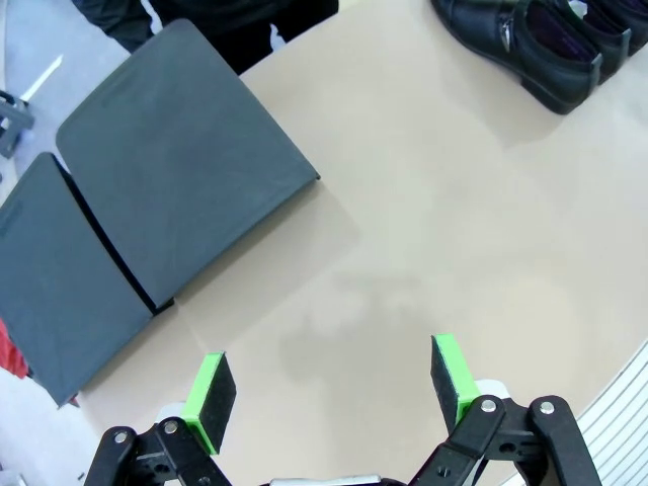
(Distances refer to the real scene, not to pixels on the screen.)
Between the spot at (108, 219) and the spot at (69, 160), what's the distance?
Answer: I get 9 cm.
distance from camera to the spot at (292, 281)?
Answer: The spot at (292, 281) sits about 39 cm away.
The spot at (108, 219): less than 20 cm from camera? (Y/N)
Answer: N
